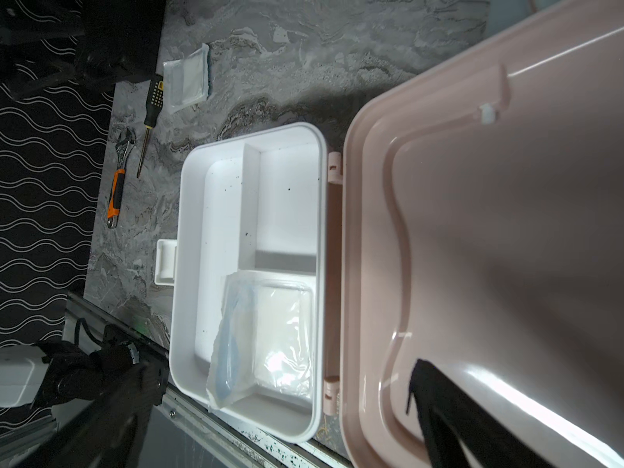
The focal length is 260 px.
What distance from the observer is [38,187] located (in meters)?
0.528

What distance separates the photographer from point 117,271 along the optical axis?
50.8cm

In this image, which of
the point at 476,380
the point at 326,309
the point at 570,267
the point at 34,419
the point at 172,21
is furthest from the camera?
the point at 34,419

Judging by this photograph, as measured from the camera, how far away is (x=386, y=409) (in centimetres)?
17.8

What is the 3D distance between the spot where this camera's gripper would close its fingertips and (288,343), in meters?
0.126

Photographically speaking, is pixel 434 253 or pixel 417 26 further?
pixel 417 26

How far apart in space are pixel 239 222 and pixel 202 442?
34.4 centimetres

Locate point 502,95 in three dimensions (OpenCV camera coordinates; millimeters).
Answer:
(92, -63, 136)

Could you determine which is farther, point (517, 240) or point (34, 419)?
point (34, 419)

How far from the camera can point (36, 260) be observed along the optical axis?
1.774 ft

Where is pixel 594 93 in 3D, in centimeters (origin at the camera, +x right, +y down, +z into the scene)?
(11.2, -5.2, 11.6)

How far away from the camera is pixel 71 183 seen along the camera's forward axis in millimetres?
575

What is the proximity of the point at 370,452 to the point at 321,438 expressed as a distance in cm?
16.0

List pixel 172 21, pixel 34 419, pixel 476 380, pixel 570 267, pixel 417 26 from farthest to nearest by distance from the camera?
pixel 34 419, pixel 172 21, pixel 417 26, pixel 476 380, pixel 570 267

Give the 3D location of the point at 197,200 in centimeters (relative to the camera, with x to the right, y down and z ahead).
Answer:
(-12.4, -3.4, 27.1)

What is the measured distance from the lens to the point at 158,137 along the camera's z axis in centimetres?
47.5

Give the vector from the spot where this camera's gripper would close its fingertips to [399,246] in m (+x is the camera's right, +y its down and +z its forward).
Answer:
(0.064, -0.042, 0.078)

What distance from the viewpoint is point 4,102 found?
465mm

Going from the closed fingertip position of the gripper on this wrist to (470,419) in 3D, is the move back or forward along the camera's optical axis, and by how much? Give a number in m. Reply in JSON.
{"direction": "back", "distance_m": 0.023}

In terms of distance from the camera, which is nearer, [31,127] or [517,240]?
[517,240]

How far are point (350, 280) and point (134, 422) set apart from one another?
0.449 ft

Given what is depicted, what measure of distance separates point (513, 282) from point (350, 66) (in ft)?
0.949

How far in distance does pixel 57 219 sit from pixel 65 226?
0.021m

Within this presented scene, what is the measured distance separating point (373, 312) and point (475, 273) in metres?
0.064

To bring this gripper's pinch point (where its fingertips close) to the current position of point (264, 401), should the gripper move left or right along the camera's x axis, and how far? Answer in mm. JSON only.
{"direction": "left", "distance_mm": 31}

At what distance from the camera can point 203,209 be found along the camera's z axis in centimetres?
27.3

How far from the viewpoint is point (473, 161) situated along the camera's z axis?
14.8cm
